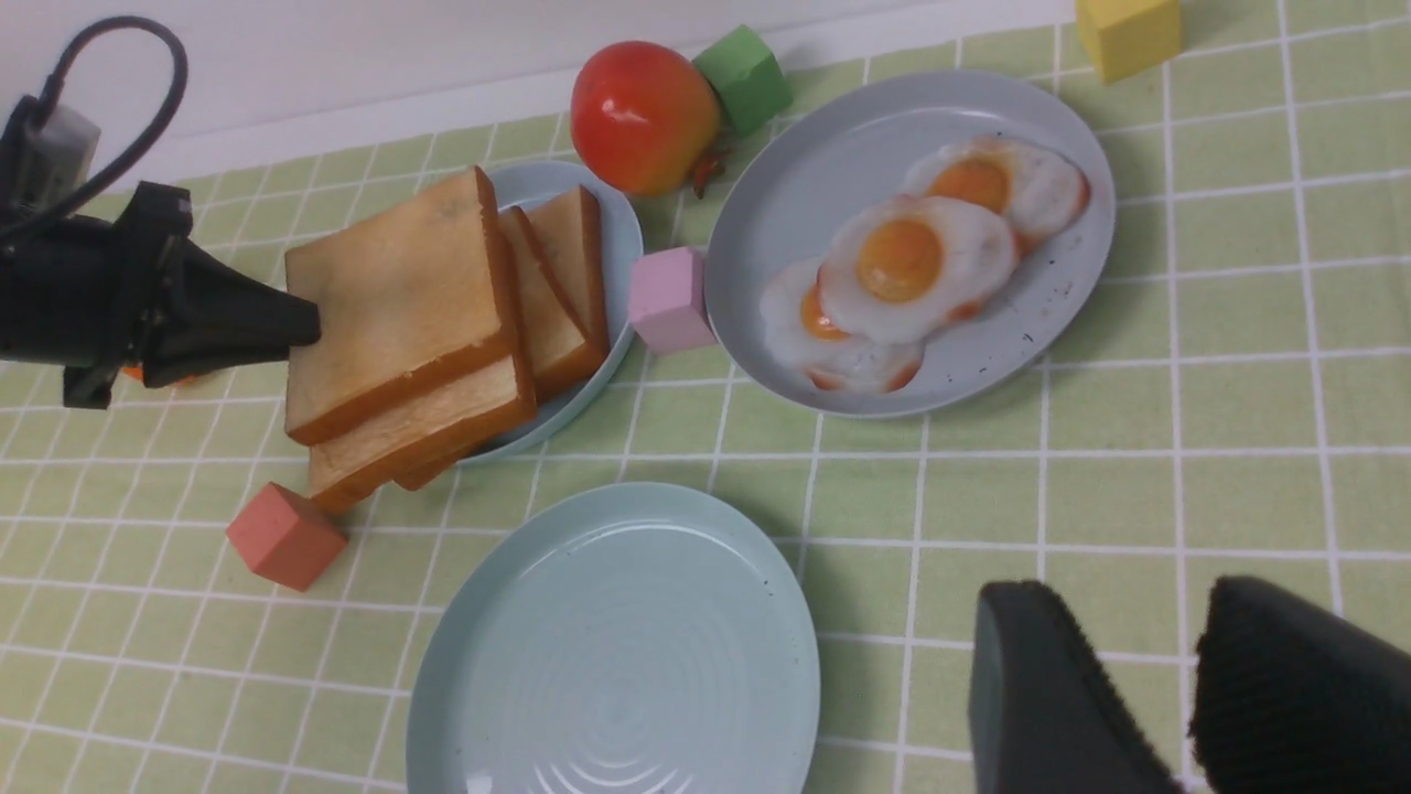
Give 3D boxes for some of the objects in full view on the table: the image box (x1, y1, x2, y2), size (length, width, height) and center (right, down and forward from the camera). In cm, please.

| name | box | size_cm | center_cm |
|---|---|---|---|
| pink block | [628, 247, 717, 354] | [3.6, 3.4, 3.5] | [-1.3, -4.5, 48.3] |
| gray plate | [704, 71, 1117, 418] | [17.7, 17.5, 1.7] | [8.8, -7.3, 46.0] |

